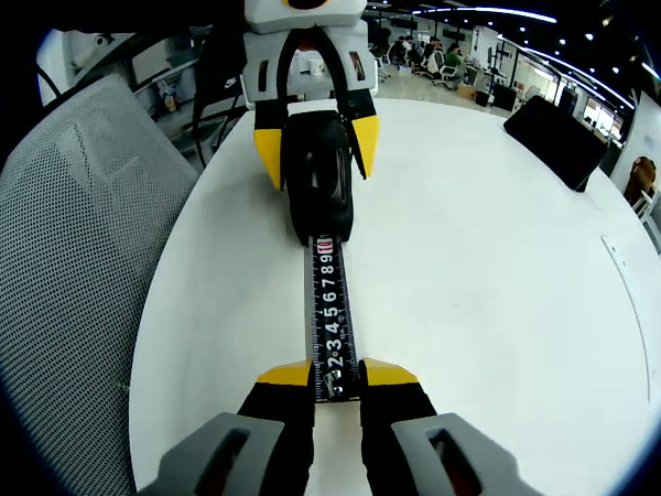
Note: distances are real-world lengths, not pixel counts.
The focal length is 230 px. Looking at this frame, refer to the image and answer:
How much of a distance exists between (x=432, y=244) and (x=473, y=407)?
0.128m

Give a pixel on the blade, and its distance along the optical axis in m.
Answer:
[332,301], 0.138 m

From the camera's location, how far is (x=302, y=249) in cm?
17.9

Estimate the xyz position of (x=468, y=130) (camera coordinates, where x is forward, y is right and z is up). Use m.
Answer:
(0.340, 0.257, 0.220)

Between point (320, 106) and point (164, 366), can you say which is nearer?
point (164, 366)

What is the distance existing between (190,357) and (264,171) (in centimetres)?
20.9

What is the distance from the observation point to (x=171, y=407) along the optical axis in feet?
0.328

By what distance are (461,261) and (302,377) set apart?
147 mm

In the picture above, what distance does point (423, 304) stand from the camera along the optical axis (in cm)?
14.5

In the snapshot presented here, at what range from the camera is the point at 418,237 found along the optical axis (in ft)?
0.597

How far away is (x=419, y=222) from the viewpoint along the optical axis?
19.3 centimetres

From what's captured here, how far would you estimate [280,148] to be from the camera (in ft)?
0.501

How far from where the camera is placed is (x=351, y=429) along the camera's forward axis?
0.099 metres

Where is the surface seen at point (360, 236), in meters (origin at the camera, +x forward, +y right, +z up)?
(0.185, 0.024, 0.009)

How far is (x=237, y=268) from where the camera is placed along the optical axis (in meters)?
0.170

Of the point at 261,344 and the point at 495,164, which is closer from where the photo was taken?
the point at 261,344

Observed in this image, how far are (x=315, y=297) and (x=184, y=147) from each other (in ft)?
4.808

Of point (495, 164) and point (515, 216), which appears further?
point (495, 164)
